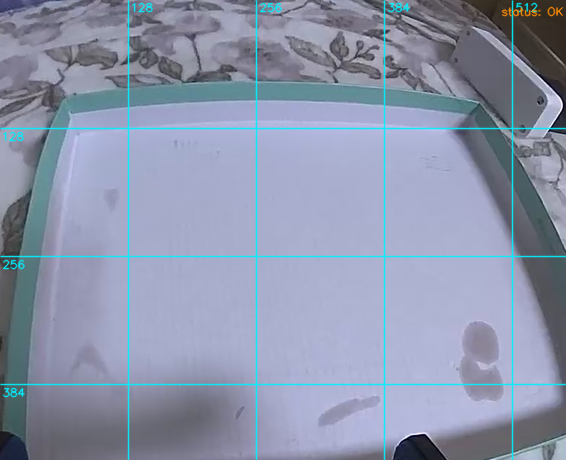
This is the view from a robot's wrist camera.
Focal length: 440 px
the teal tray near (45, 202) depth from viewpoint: 20.4 cm
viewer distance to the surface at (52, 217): 21.3 cm
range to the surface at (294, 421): 17.7 cm
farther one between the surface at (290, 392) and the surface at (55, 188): The surface at (55, 188)
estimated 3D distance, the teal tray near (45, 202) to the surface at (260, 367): 13.8 cm
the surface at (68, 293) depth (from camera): 19.7 cm
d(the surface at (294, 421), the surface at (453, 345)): 9.4 cm
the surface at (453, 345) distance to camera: 21.1 cm
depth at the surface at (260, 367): 19.0 cm
